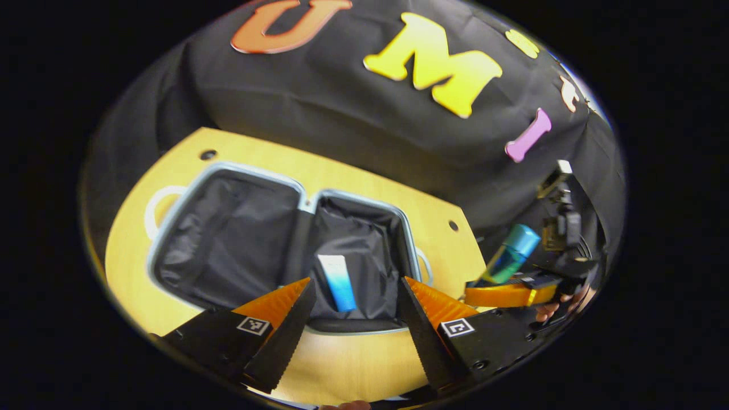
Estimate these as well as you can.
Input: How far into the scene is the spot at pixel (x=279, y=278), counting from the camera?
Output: 23.4 centimeters
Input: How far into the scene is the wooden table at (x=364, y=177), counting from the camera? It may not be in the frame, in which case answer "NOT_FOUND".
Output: 57.7 centimeters
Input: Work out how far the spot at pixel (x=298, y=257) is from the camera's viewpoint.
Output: 25.7 centimeters
